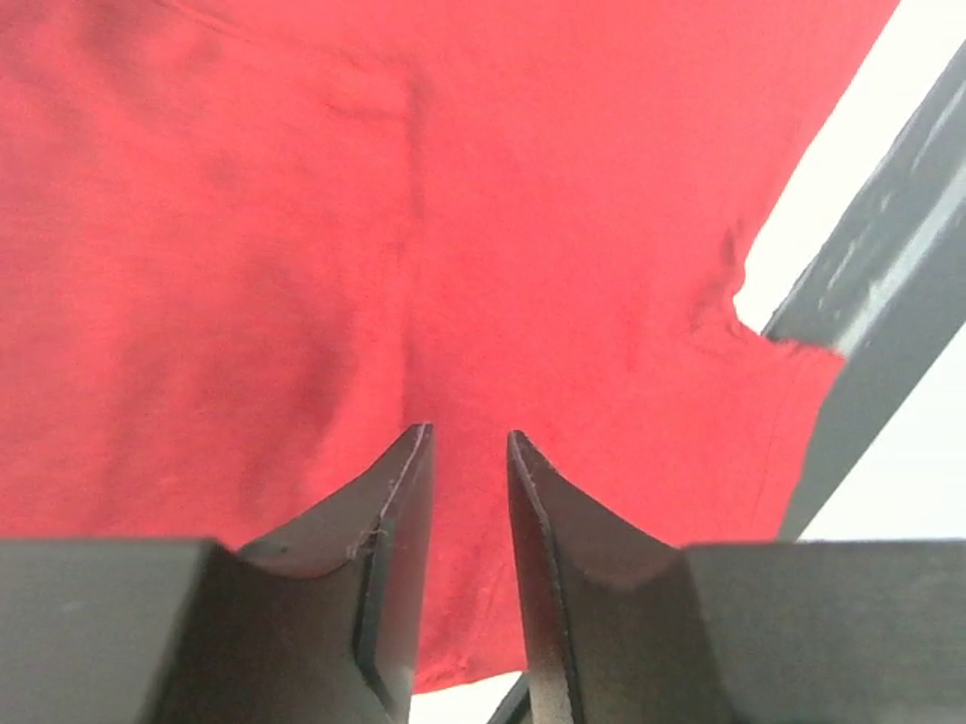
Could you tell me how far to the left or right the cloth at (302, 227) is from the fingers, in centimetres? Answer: About 5.5 cm to the left, I think.
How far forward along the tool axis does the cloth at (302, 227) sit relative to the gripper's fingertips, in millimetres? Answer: It's 79 mm.
